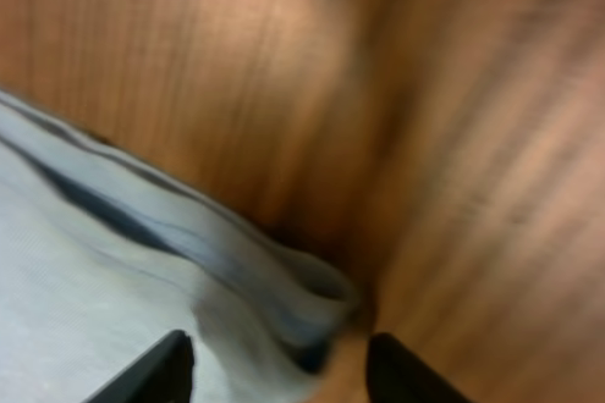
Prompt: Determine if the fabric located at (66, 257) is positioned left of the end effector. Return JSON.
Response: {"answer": true}

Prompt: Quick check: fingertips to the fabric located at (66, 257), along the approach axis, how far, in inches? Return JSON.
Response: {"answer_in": 0.7}

